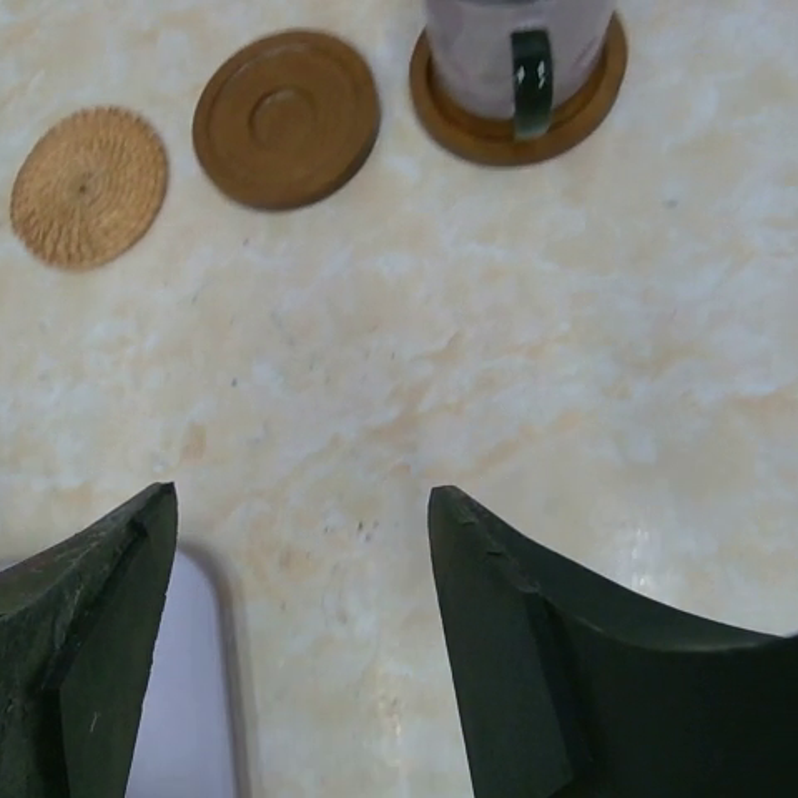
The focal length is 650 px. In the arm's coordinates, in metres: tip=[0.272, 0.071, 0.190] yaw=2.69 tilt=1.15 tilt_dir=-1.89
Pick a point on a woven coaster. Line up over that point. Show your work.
Woven coaster: pixel (92, 182)
Going straight down, the gripper lands at: (406, 535)
Offset right in the picture ≈ -0.184 m
Offset up in the picture ≈ 0.214 m
Picture right, in the arm's axes = (cos(yaw), sin(yaw)) = (cos(2.69), sin(2.69)) = (-0.900, 0.436)
Picture up, in the arm's axes = (-sin(yaw), cos(yaw)) = (-0.436, -0.900)
Move = offset right × picture right + offset up × picture up = -0.184 × (-0.900, 0.436) + 0.214 × (-0.436, -0.900) = (0.072, -0.273) m
Target = tip + move = (0.272, 0.071) + (0.072, -0.273) = (0.344, -0.202) m
Distance to move = √(0.072² + (-0.273)²) = 0.282 m
Already lined up (within 0.02 m)? 0.282 ≥ 0.02, so no
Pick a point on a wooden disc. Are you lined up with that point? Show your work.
Wooden disc: pixel (288, 115)
Going straight down, the gripper lands at: (406, 535)
Offset right in the picture ≈ -0.057 m
Offset up in the picture ≈ 0.235 m
Picture right, in the arm's axes = (cos(yaw), sin(yaw)) = (cos(2.69), sin(2.69)) = (-0.900, 0.436)
Picture up, in the arm's axes = (-sin(yaw), cos(yaw)) = (-0.436, -0.900)
Move = offset right × picture right + offset up × picture up = -0.057 × (-0.900, 0.436) + 0.235 × (-0.436, -0.900) = (-0.051, -0.236) m
Target = tip + move = (0.272, 0.071) + (-0.051, -0.236) = (0.221, -0.165) m
Distance to move = √((-0.051)² + (-0.236)²) = 0.241 m
Lined up (within 0.02 m)? 0.241 ≥ 0.02, so no
